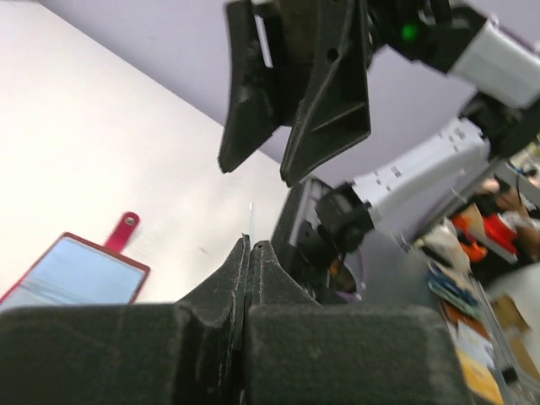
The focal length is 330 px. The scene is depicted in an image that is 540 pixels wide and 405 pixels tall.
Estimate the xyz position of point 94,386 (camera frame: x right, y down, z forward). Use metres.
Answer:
(-0.016, 0.016, 0.029)

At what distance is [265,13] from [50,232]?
31.8 cm

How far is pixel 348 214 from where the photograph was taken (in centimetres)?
48.1

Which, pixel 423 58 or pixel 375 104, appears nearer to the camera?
pixel 423 58

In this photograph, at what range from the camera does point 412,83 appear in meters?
0.68

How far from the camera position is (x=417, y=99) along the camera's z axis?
695 millimetres

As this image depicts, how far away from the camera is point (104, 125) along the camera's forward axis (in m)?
0.55

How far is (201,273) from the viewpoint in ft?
1.43

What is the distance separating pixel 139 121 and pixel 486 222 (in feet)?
4.24

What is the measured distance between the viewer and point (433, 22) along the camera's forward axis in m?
0.28

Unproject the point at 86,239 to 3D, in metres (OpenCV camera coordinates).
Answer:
(-0.215, 0.038, 0.379)

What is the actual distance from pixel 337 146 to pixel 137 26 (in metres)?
0.73

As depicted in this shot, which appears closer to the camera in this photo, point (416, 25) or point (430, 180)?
point (416, 25)

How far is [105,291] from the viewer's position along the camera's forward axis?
0.34 m

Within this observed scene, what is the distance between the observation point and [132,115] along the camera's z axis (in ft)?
2.00

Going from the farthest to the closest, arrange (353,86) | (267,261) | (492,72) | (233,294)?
(492,72) > (353,86) > (267,261) > (233,294)

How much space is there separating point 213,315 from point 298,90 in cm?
21.8
